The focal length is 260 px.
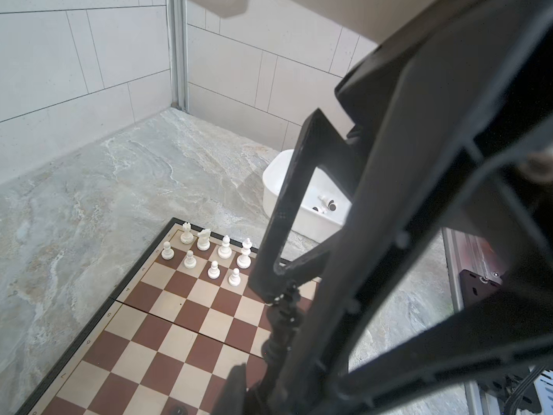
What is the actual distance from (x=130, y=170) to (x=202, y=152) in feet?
0.499

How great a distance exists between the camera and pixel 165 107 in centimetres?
71.7

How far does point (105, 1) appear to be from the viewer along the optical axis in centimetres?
48.5

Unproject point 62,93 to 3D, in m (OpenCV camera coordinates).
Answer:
(-0.381, -0.189, 0.464)

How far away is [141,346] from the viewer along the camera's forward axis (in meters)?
0.260

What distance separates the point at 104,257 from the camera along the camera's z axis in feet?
1.128

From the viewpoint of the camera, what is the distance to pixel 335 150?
0.118m

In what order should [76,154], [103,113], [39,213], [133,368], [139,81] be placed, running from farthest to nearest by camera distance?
1. [139,81]
2. [103,113]
3. [76,154]
4. [39,213]
5. [133,368]

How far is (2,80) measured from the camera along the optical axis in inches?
14.96

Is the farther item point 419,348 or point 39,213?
point 39,213

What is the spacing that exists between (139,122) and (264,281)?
25.81 inches

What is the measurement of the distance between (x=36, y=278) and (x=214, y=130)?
1.514 feet

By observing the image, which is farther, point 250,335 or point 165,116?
point 165,116

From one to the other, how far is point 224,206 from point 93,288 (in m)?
0.228

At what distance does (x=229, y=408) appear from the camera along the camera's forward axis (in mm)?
66

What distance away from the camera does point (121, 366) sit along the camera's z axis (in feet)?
0.796

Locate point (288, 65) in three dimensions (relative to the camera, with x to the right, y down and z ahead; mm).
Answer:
(25, -299, 621)

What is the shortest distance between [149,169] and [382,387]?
1.727ft

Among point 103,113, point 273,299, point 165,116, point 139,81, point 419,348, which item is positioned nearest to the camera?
point 419,348

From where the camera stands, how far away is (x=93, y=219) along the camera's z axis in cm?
38.5

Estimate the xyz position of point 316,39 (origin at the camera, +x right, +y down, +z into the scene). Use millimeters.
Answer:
(83, -327, 580)

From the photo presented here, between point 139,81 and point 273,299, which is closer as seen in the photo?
point 273,299

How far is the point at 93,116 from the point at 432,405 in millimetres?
724
